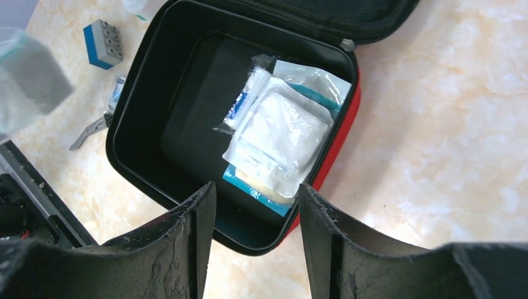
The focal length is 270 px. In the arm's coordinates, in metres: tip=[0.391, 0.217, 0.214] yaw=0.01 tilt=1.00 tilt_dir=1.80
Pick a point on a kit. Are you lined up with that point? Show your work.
Kit: at (206, 35)
Where the gripper would land, going straight down: (310, 182)
Error right in the image ~ -0.142 m
Error up in the image ~ 0.208 m
Image right, in the arm's axes = (cos(yaw), sin(yaw)) = (cos(0.01), sin(0.01)) = (1.000, 0.010)
Image up, in the arm's axes = (-sin(yaw), cos(yaw)) = (-0.010, 1.000)
Move = error right * image right + error up * image up = -0.142 * (1.000, 0.010) + 0.208 * (-0.010, 1.000) = (-0.144, 0.207) m
Target = tip + move = (0.391, 0.217) + (-0.144, 0.207) = (0.247, 0.424) m
Distance to move = sqrt((-0.144)**2 + 0.207**2) = 0.252 m
Lined up (within 0.02 m)? 0.252 >= 0.02, so no
